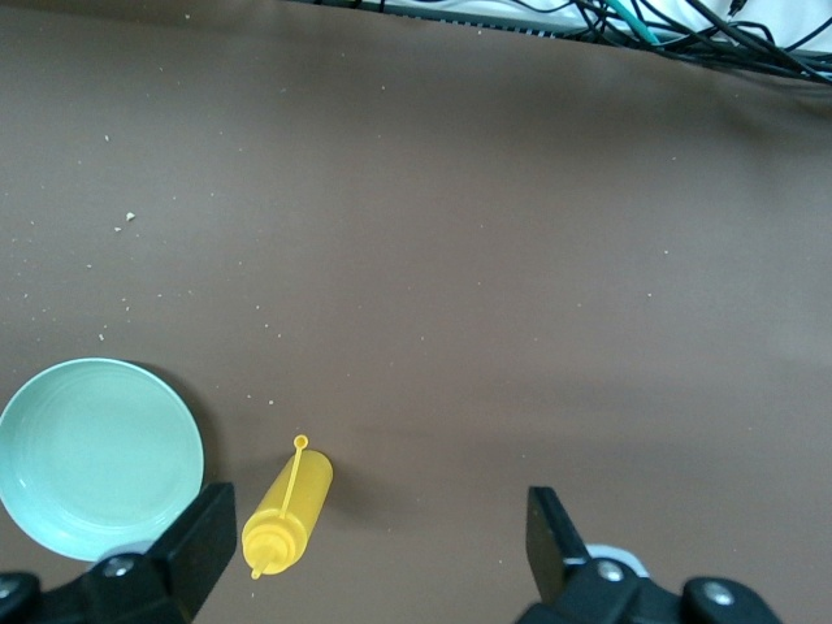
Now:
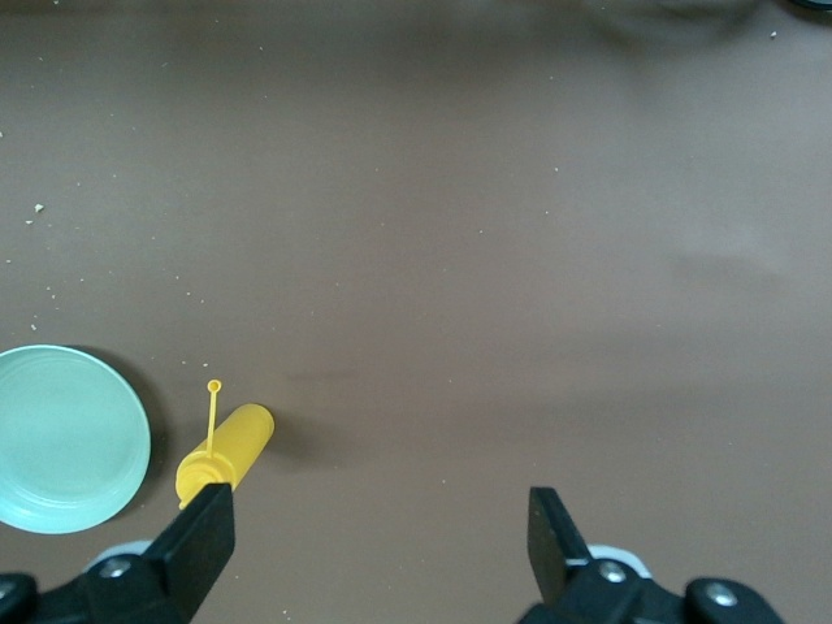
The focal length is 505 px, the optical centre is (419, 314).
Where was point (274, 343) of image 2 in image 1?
[347, 390]
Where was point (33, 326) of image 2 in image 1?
[100, 337]
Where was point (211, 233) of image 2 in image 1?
[300, 267]
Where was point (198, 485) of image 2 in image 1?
[268, 547]
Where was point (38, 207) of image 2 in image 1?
[129, 215]
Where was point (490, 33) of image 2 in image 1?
[618, 105]
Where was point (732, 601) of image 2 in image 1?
on the gripper
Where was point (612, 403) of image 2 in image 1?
[689, 502]
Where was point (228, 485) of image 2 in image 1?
on the gripper
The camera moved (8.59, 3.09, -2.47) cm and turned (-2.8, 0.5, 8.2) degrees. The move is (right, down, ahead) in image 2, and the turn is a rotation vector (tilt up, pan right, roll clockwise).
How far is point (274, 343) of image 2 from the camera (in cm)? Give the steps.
Same point in image 1: (347, 390)
Lens distortion: small
Without the rotation = (347, 390) rotated by (2.8, -0.5, -8.2) degrees = (353, 375)
Shift in x = 353 - 274 = 79 px
Pixels from centre = 353 - 419 = -66 px
Depth = (focal length * move right - pixels from centre * move ahead) / shift = (505 * 8.59 - (-66) * (-2.47)) / 79 = (4337.95 - 163.02) / 79 = 4174.93 / 79 = 52.8 cm
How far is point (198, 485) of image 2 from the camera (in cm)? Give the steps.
Same point in image 1: (268, 547)
Lens distortion: small
Without the rotation = (268, 547) rotated by (2.8, -0.5, -8.2) degrees = (299, 537)
Shift in x = 299 - 198 = 101 px
Pixels from centre = 299 - 419 = -120 px
Depth = (focal length * move right - pixels from centre * move ahead) / shift = (505 * 8.59 - (-120) * (-2.47)) / 101 = (4337.95 - 296.4) / 101 = 4041.55 / 101 = 40.0 cm
